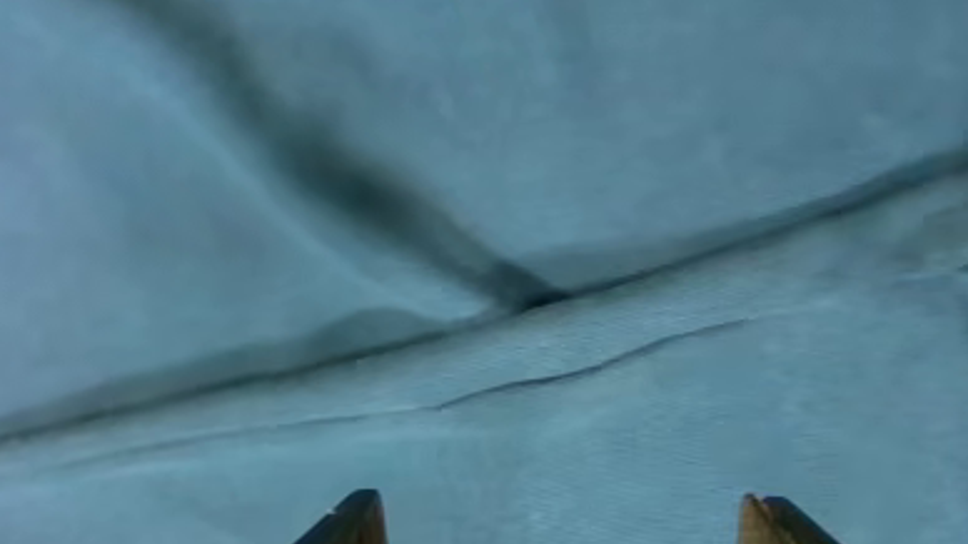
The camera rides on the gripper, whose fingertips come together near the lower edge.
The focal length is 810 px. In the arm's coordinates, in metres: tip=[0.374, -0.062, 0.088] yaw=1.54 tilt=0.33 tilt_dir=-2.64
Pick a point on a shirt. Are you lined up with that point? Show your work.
Shirt: at (537, 328)
Going straight down, the gripper lands at: (655, 325)
Error right in the image: about -0.029 m
Error up in the image: about -0.003 m
Image right, in the arm's axes = (cos(yaw), sin(yaw)) = (cos(1.54), sin(1.54)) = (0.031, 1.000)
Image up, in the arm's axes = (-sin(yaw), cos(yaw)) = (-1.000, 0.031)
Move = error right * image right + error up * image up = -0.029 * (0.031, 1.000) + (-0.003) * (-1.000, 0.031) = (0.002, -0.029) m
Goal = tip + move = (0.374, -0.062) + (0.002, -0.029) = (0.376, -0.091) m
Distance to move = sqrt(0.002^2 + (-0.029)^2) = 0.029 m
Lined up (within 0.02 m)? 0.029 >= 0.02, so no
